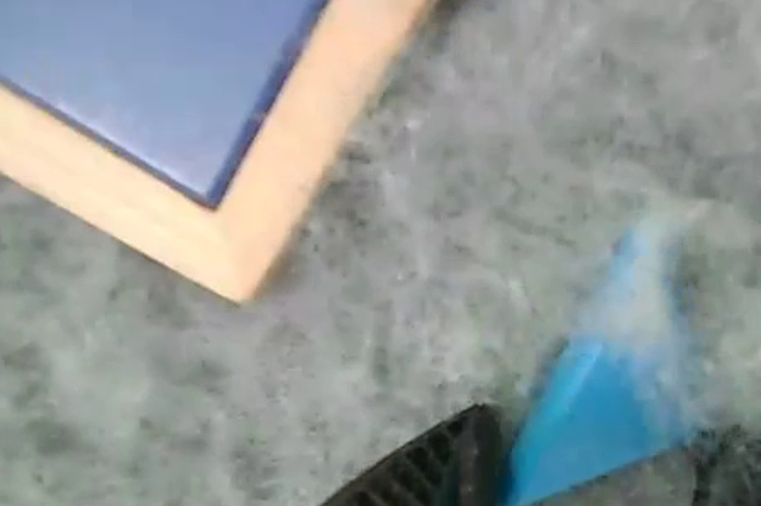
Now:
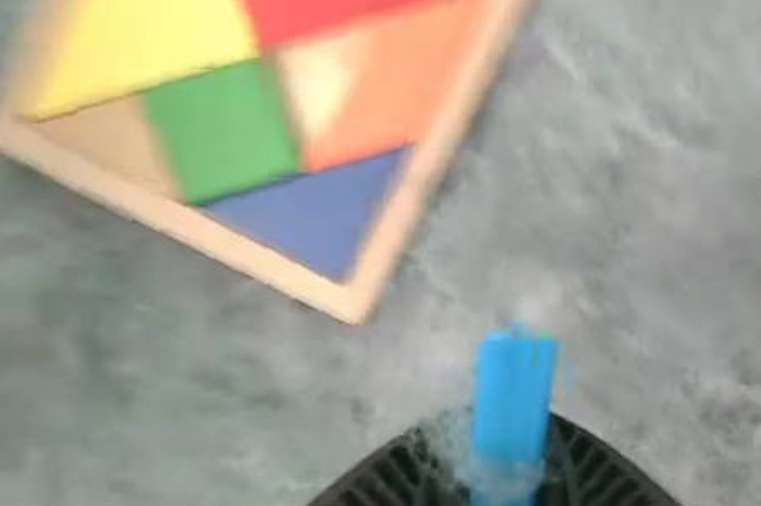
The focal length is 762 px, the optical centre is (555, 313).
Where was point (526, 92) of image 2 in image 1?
out of view
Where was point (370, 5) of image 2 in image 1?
out of view
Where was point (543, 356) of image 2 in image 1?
moved
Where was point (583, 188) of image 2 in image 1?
out of view
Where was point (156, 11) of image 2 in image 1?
out of view
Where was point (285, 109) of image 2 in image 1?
out of view
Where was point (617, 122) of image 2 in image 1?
out of view
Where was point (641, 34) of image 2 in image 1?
out of view
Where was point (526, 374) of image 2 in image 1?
moved
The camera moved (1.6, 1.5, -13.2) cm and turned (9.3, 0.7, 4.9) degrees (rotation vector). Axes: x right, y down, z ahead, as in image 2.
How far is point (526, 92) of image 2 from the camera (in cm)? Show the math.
Same point in image 1: out of view, so can't triangulate
Depth by eye ≈ 23.7 cm
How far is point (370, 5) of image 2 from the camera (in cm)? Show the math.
Same point in image 1: out of view, so can't triangulate
Depth by eye ≈ 22.4 cm
